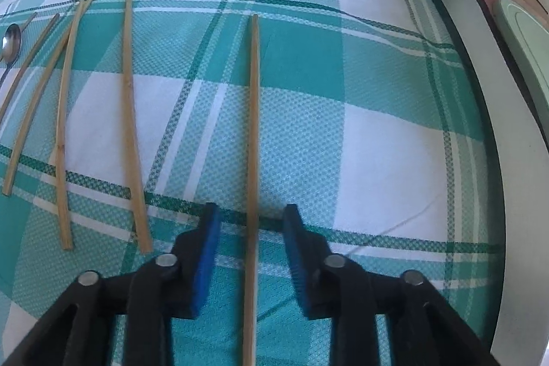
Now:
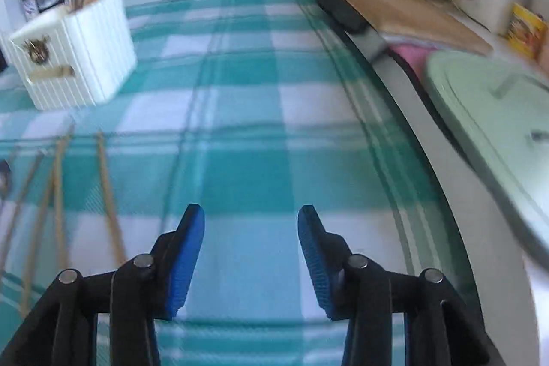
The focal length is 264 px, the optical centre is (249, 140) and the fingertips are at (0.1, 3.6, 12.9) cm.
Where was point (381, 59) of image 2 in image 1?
out of view
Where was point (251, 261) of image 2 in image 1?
[286, 144]
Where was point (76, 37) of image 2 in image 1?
out of view
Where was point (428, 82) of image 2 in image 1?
[499, 15]
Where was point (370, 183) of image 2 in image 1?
[424, 96]
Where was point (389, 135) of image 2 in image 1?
[447, 57]
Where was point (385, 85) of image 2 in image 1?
[447, 10]
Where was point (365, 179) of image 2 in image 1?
[419, 90]
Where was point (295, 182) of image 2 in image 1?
[347, 69]
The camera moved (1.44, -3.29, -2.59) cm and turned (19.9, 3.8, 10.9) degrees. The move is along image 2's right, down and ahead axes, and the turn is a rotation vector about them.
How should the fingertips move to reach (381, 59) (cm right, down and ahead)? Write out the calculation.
In image 1: out of view, so can't triangulate
Depth by eye: about 26.6 cm
Right of the camera: about 15.2 cm
Down from the camera: about -9.3 cm
From the fingertips = (right, down, depth) - fingertips = (15.2, -9.3, 26.6) - (0.1, 3.6, 12.9) = (15.1, -12.9, 13.7) cm
If I closed now, would that point be between the fingertips? no
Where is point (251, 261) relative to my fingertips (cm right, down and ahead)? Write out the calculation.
In image 1: (286, 144)
Lens distortion: too large to triangulate
Depth by eye: about 16.4 cm
Right of the camera: about 0.1 cm
Down from the camera: about 8.1 cm
From the fingertips = (right, down, depth) - fingertips = (0.1, 8.1, 16.4) - (0.1, 3.6, 12.9) = (0.0, 4.5, 3.5) cm
If I closed now, would that point be between the fingertips? no
